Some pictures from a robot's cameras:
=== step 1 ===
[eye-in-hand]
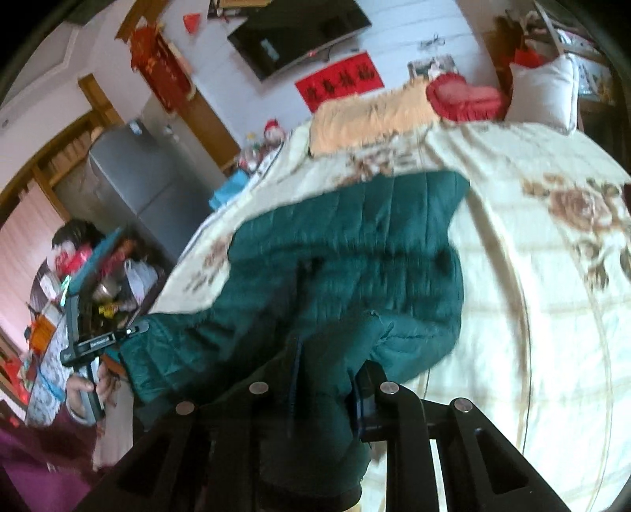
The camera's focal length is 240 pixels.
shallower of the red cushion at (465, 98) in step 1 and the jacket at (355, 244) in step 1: the jacket
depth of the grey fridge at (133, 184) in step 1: 130 cm
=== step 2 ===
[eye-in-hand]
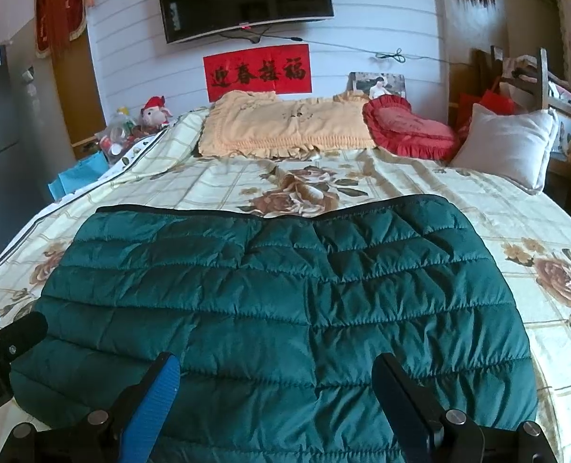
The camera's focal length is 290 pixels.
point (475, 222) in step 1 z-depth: 29 cm
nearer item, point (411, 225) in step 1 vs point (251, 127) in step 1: point (411, 225) in step 1
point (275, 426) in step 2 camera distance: 14 cm
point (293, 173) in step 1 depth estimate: 95 cm
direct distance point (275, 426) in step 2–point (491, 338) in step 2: 15 cm
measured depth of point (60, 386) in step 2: 15 cm
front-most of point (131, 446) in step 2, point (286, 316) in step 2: point (131, 446) in step 2
